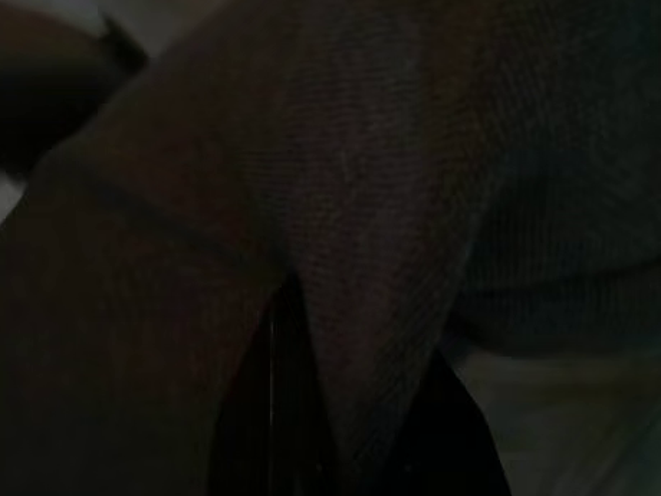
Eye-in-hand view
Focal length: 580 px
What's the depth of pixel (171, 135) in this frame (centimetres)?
about 11.2 centimetres
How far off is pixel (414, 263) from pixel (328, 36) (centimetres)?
about 3.4 centimetres
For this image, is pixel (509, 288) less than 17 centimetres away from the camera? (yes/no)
yes
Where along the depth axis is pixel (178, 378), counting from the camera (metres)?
about 0.107 metres
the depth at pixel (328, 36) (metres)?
about 0.076 metres
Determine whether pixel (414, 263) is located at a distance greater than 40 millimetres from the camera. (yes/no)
yes
